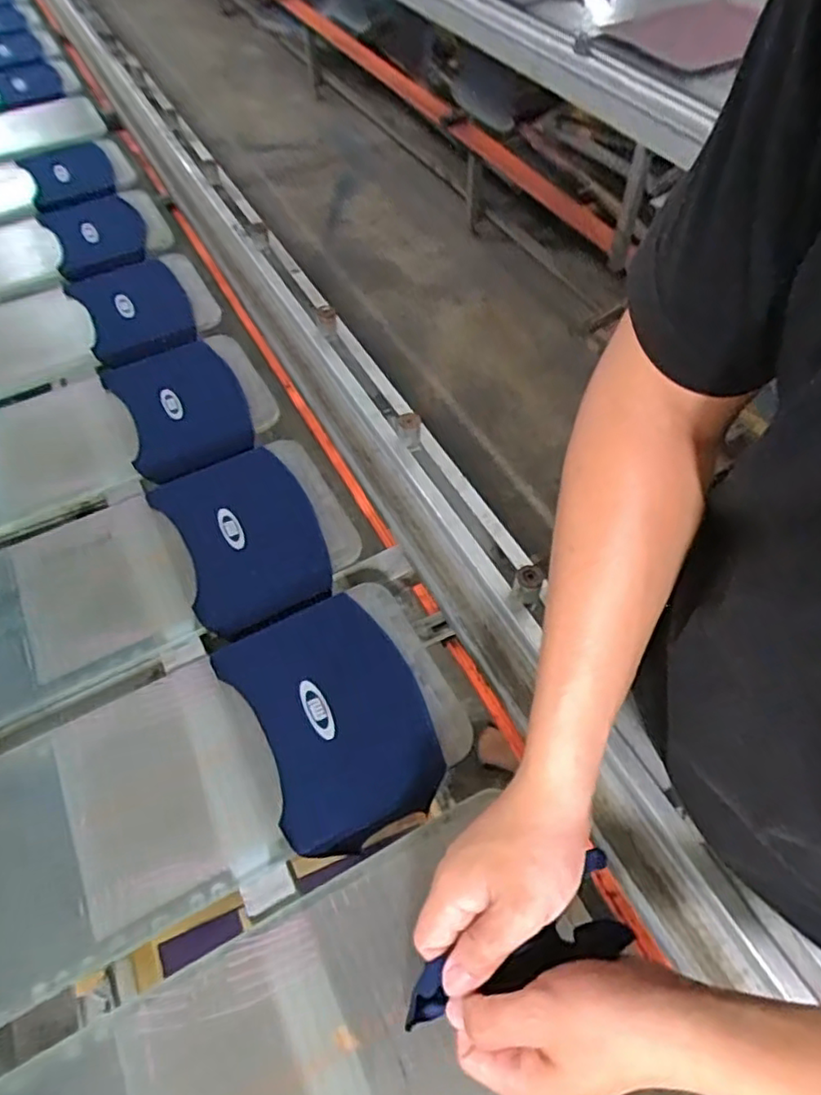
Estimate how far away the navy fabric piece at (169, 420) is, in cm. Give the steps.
Endpoints: (133, 465), (252, 418)
Real size ~ 15.9 cm
Size in pixels = sqrt((252 - 133)**2 + (465 - 418)**2) = 128 px
Focal length ~ 640 px
Depth = focal length * real size / size in pixels = 640 * 15.9 / 128 = 79.5 cm
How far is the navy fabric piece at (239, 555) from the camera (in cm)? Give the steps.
Endpoints: (215, 465), (278, 619)
Real size ~ 18.2 cm
Size in pixels = sqrt((278 - 215)**2 + (619 - 465)**2) = 166 px
Depth = focal length * real size / size in pixels = 640 * 18.2 / 166 = 70.2 cm
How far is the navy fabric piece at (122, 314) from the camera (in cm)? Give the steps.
Endpoints: (92, 349), (194, 315)
Real size ~ 15.5 cm
Size in pixels = sqrt((194 - 92)**2 + (349 - 315)**2) = 108 px
Depth = focal length * real size / size in pixels = 640 * 15.5 / 108 = 91.9 cm
